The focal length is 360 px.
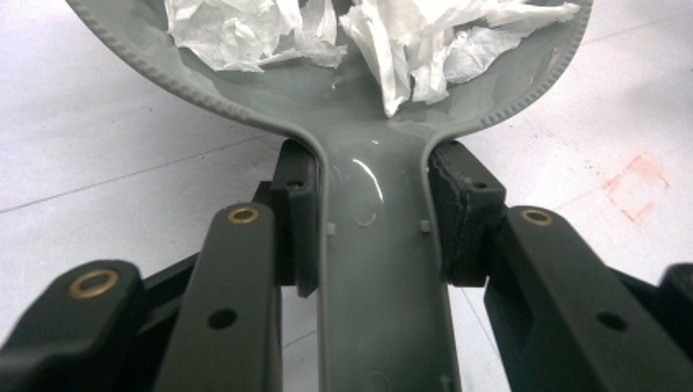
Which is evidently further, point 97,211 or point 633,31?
point 633,31

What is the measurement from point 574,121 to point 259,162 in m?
0.188

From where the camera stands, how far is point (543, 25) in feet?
0.359

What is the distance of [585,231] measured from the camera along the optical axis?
0.609 feet

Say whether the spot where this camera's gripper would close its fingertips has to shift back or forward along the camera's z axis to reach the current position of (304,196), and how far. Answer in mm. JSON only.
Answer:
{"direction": "back", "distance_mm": 31}

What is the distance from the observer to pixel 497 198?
0.077 meters

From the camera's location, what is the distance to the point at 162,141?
15.9 cm

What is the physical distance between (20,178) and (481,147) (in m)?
0.212

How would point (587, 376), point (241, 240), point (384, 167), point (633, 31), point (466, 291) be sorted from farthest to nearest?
point (633, 31)
point (466, 291)
point (384, 167)
point (241, 240)
point (587, 376)

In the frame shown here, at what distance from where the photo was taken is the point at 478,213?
7.7 cm

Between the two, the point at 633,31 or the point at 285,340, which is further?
the point at 633,31

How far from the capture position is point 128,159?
153 millimetres

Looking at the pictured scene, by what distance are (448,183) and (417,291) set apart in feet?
0.085

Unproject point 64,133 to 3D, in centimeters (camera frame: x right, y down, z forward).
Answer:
(-12.2, -2.7, 15.2)

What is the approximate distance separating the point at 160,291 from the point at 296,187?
3.4cm

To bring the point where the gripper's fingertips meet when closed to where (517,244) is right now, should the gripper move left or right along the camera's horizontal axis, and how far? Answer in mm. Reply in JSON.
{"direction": "right", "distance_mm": 28}

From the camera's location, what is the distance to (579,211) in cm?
19.0

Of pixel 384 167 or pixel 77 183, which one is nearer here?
pixel 384 167

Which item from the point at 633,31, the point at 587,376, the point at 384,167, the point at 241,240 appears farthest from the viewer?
the point at 633,31

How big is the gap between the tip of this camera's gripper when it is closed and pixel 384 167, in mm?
15

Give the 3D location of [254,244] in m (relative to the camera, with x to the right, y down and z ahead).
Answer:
(-0.017, 0.009, 0.066)

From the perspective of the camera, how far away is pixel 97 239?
0.139 metres

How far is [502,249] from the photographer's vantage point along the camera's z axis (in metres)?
0.073

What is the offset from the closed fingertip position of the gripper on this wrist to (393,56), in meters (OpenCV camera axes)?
(0.010, -0.039, 0.002)

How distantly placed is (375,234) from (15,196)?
147 millimetres

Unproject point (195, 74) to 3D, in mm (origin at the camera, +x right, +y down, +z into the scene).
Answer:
(-42, -34, 98)

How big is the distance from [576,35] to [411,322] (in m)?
0.096
